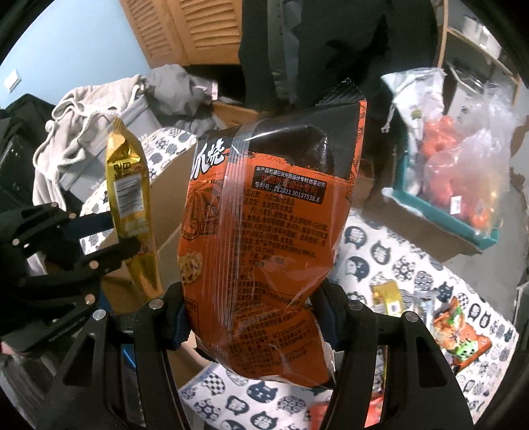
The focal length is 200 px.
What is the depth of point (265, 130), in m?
0.075
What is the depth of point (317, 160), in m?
0.072
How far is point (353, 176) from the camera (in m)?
0.073
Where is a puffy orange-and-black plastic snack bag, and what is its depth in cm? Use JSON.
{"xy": [264, 231], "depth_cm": 7.5}
